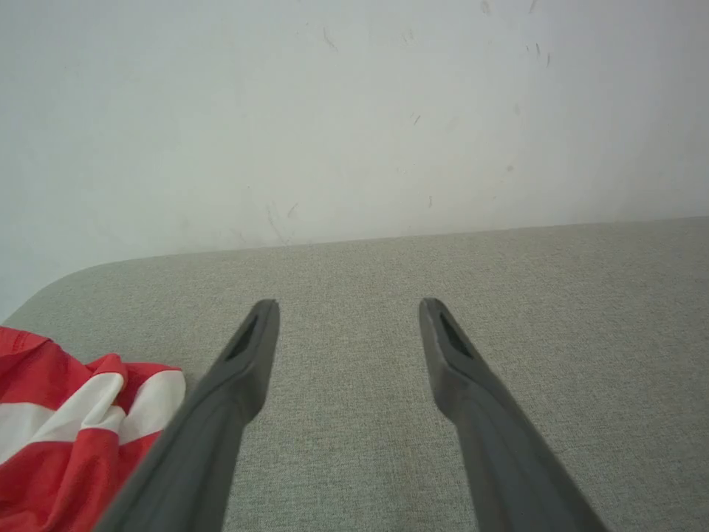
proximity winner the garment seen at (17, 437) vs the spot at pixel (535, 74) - the garment seen at (17, 437)
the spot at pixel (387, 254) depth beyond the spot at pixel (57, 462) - 9 inches
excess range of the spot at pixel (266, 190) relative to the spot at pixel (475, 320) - 10 inches
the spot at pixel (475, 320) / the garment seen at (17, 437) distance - 13 inches
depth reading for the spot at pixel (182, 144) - 21 inches
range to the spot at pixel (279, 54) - 18 inches
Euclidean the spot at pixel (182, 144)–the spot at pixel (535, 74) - 20 inches
